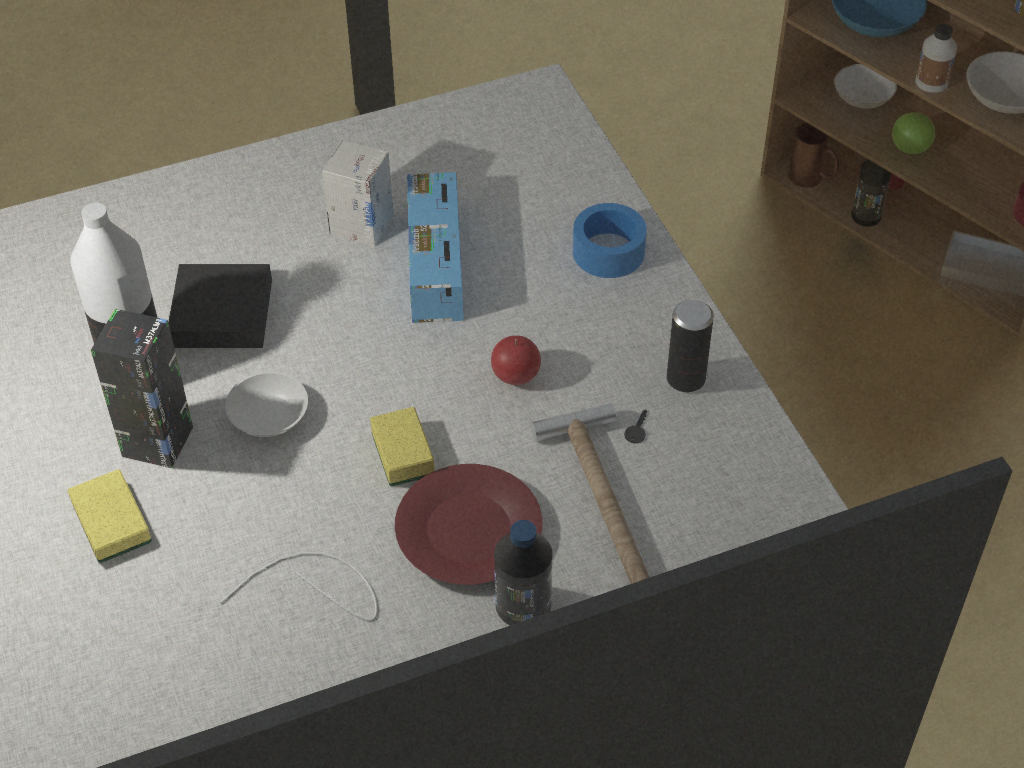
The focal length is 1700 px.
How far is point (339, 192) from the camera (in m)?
2.407
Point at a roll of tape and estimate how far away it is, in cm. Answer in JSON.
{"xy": [609, 224], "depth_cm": 246.8}
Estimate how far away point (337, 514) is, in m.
2.160
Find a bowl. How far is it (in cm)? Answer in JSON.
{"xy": [266, 404], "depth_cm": 227.2}
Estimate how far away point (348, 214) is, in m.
2.435
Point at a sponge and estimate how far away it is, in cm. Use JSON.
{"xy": [402, 446], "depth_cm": 218.5}
